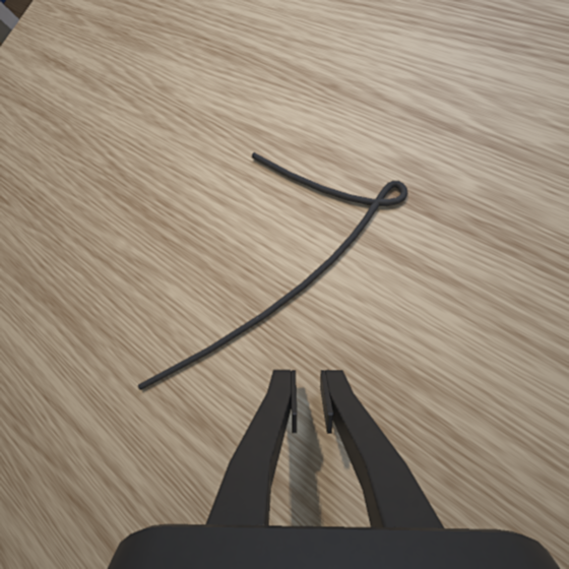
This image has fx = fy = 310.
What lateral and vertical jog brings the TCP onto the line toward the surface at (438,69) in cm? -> Correction is 8.3 centimeters to the right and 16.9 centimeters up.
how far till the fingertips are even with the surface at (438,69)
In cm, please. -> The surface at (438,69): 8.5 centimeters.
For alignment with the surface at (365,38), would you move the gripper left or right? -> The surface at (365,38)? right.
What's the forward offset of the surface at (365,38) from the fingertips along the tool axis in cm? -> 11.2 centimeters or so.
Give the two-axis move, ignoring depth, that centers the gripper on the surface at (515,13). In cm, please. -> That's 12.8 centimeters to the right and 20.0 centimeters up.
